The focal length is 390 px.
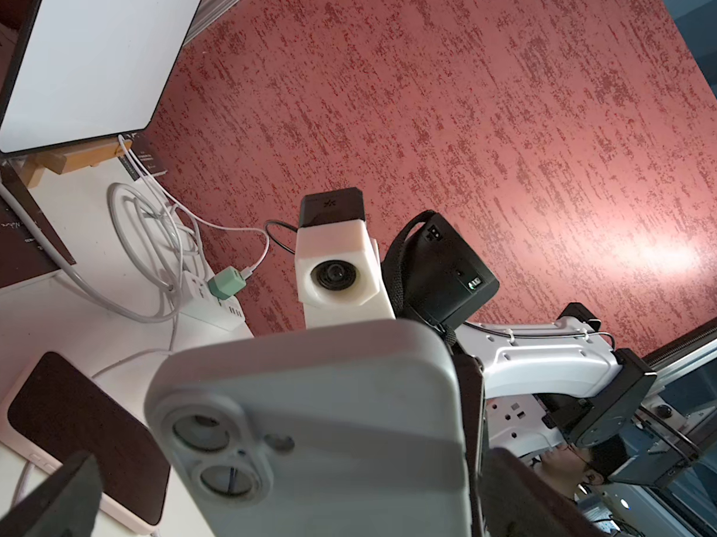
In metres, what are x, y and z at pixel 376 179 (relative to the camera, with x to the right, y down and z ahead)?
(0.028, -0.165, 0.783)

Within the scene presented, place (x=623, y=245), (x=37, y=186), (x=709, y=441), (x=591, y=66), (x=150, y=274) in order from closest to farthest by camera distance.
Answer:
(x=37, y=186) → (x=150, y=274) → (x=709, y=441) → (x=591, y=66) → (x=623, y=245)

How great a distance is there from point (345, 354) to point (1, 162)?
0.418 metres

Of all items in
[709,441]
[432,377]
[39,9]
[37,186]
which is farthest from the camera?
[709,441]

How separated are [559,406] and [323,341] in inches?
18.79

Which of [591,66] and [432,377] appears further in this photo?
[591,66]

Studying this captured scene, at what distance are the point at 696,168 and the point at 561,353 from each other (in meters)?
0.639

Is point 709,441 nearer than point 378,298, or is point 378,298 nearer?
point 378,298

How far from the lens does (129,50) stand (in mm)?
398

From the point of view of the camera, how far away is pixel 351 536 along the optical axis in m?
0.112

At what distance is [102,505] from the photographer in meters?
0.267

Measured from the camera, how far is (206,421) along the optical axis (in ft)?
0.286

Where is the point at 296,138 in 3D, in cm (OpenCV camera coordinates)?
(-12.7, -24.0, 75.6)

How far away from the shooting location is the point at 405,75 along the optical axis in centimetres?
75.6

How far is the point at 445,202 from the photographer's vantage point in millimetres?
803

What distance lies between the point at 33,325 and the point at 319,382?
1.070 feet

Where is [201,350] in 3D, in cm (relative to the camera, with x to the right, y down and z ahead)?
(-3.8, 1.8, 9.0)

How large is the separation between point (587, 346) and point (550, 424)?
0.349 ft

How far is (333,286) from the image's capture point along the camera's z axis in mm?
176

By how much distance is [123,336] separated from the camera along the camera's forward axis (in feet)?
1.260

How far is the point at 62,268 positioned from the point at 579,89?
871 mm

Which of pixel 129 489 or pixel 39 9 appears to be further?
pixel 129 489

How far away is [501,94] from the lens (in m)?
0.778
